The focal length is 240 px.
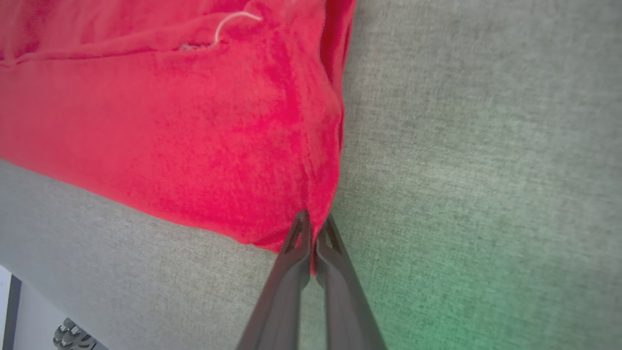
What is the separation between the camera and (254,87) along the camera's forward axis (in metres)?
0.099

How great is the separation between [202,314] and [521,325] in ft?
0.435

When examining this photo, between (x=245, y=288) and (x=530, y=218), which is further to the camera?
(x=245, y=288)

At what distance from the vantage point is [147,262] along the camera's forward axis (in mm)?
129

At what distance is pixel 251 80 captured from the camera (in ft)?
0.326

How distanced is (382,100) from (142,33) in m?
0.123

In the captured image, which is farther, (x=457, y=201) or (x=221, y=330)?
(x=221, y=330)

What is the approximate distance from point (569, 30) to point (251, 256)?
0.146 metres

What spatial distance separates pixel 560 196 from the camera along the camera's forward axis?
7.5 cm

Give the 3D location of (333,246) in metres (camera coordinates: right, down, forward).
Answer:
(0.008, 0.024, 0.080)

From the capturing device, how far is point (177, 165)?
0.116 metres

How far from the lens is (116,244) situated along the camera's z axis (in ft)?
0.448

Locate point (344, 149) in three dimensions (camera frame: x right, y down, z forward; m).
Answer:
(0.014, -0.010, 0.095)

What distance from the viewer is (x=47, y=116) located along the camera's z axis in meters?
0.146

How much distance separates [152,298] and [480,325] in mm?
154

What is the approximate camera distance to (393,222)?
0.090 metres

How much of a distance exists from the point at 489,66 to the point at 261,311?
105 millimetres

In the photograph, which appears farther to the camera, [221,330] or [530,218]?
[221,330]

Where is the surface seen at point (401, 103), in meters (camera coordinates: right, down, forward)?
(0.034, -0.026, 0.089)

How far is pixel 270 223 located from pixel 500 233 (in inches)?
3.31

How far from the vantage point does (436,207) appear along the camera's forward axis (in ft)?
0.280
